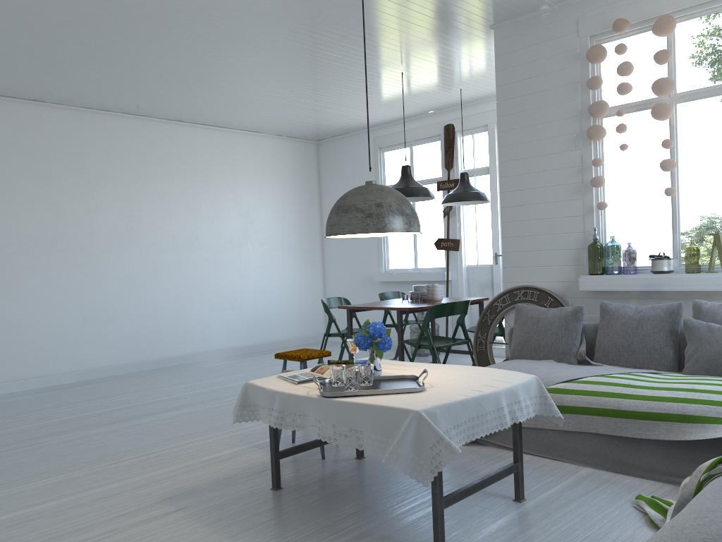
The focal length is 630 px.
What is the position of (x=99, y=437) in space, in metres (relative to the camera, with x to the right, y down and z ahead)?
(-2.28, 1.35, 5.45)

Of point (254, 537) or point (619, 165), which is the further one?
point (619, 165)

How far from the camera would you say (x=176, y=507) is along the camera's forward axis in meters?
3.77

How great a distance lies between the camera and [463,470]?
4.21 metres

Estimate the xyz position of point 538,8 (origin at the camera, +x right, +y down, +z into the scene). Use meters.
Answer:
(1.63, -2.50, 5.73)

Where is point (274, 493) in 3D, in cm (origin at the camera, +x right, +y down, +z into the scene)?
(-54, 133, 393)

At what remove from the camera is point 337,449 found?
481 centimetres

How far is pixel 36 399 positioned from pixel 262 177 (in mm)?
5035

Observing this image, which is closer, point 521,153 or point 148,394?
point 521,153

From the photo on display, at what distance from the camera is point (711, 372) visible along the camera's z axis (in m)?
4.28

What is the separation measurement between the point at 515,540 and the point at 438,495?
48 cm

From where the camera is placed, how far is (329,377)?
3.87 metres

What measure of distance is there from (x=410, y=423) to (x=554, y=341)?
2543 mm

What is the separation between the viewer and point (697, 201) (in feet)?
16.4

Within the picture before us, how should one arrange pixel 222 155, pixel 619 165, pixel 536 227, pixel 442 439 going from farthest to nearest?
1. pixel 222 155
2. pixel 536 227
3. pixel 619 165
4. pixel 442 439

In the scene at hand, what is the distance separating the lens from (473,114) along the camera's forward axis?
9.10 meters

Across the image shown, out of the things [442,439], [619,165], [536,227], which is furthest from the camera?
[536,227]

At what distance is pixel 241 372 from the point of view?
27.7 ft

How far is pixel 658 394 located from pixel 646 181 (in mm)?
2091

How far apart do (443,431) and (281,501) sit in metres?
1.29

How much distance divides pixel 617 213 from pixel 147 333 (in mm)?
6595

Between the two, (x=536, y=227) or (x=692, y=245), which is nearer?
(x=536, y=227)

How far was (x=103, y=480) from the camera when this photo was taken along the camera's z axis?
433 centimetres
